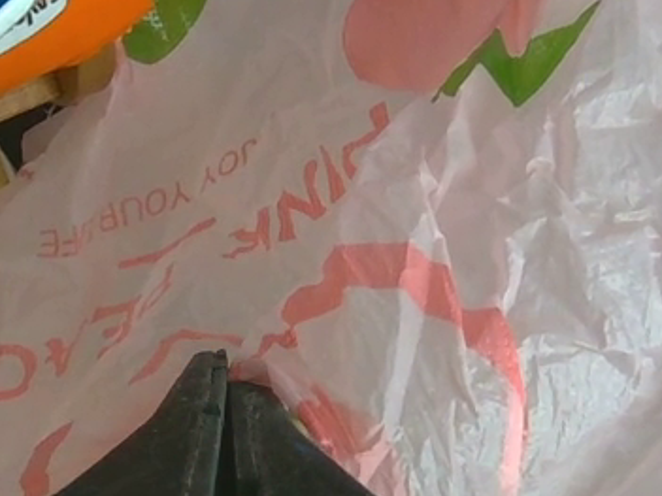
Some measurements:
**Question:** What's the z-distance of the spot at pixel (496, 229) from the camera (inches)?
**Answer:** 6.4 inches

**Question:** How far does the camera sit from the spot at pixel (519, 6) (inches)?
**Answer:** 7.1 inches

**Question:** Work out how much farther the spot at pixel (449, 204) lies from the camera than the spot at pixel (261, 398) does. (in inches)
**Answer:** 1.7 inches

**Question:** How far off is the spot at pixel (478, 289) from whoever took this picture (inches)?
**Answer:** 6.1 inches

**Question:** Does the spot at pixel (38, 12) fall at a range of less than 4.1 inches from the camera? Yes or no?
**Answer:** no

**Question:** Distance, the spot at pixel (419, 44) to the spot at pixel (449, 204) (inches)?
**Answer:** 1.5 inches

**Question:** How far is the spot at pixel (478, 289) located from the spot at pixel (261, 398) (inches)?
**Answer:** 2.2 inches

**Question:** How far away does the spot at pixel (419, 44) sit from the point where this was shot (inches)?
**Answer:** 6.9 inches

